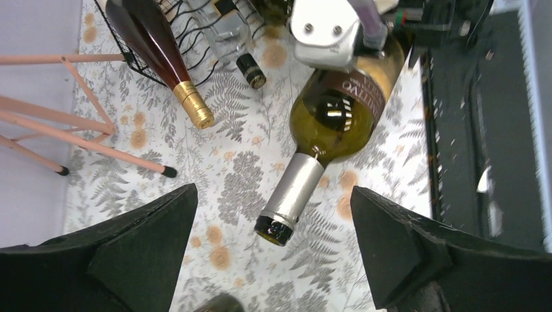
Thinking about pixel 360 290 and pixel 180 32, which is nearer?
pixel 360 290

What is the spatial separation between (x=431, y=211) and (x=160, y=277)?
40.2cm

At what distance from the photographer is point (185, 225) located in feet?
0.440

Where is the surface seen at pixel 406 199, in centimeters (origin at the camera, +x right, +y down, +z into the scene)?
(19.2, 6.0, 41.5)

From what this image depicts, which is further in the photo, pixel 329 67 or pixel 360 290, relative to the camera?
pixel 360 290

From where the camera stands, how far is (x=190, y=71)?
1.790 feet

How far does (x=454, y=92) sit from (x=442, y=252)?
424 mm

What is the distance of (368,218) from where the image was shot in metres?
0.126

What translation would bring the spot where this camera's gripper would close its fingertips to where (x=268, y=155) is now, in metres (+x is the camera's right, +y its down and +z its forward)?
(-0.013, -0.025, 0.332)

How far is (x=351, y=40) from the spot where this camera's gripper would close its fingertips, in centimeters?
10.9

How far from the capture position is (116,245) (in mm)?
76

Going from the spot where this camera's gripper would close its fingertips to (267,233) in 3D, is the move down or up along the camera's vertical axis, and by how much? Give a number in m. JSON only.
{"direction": "down", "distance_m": 0.037}

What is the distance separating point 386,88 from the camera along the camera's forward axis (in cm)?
24.0

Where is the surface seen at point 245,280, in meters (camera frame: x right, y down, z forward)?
(-0.053, 0.204, 0.467)

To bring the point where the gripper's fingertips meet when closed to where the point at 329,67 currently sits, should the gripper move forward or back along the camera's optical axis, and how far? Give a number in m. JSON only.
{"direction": "forward", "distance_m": 0.048}

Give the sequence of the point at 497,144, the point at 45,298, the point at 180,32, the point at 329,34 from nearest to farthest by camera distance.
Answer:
the point at 45,298 < the point at 329,34 < the point at 497,144 < the point at 180,32

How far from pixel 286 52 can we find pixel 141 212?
44.9 cm

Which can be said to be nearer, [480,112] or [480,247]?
[480,247]

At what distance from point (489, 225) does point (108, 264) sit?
0.460 meters

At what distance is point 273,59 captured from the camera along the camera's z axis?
19.70 inches

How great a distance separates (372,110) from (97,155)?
58.1 centimetres

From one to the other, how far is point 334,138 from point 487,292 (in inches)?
6.74

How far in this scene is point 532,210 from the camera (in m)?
0.367

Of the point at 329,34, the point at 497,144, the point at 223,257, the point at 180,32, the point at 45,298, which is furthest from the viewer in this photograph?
the point at 180,32

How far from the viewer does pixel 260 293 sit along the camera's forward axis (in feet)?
1.502

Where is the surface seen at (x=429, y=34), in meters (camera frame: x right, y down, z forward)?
(0.112, -0.091, 0.204)

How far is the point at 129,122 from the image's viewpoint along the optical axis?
0.572m
